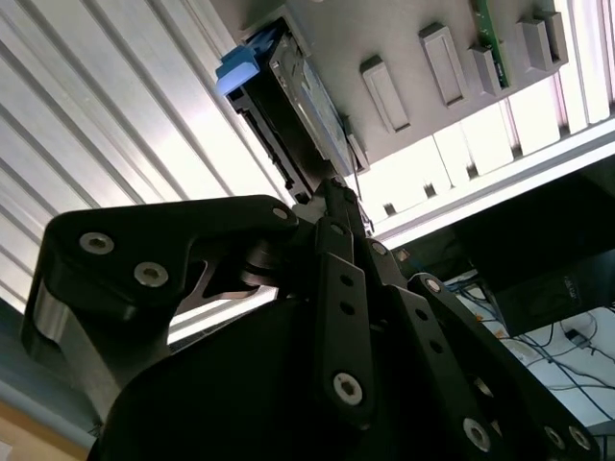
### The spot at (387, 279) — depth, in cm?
Around 11.0 cm.

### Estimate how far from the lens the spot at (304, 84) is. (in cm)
Around 19.3 cm.

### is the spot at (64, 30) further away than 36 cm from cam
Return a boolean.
False

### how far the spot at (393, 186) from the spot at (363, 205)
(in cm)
Around 3.2 cm.

